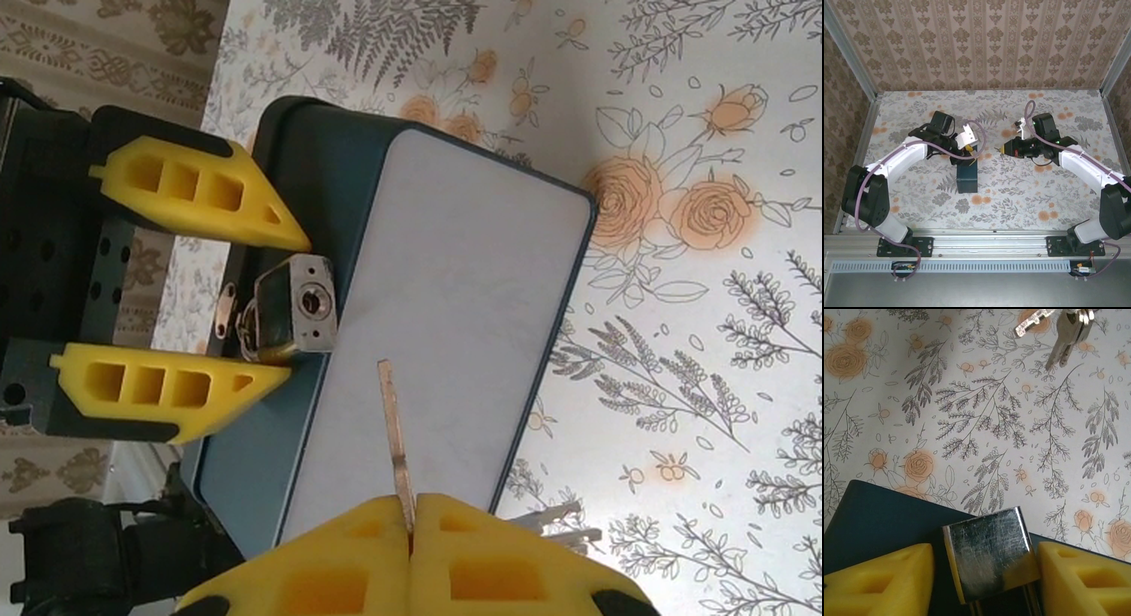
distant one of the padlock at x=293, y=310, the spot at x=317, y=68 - the spot at x=317, y=68
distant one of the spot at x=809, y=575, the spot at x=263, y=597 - the spot at x=809, y=575
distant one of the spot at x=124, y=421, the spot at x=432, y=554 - the spot at x=124, y=421
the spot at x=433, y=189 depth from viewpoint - 0.190 meters
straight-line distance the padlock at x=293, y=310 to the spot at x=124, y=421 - 0.057 meters
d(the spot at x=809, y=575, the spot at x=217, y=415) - 0.194 meters
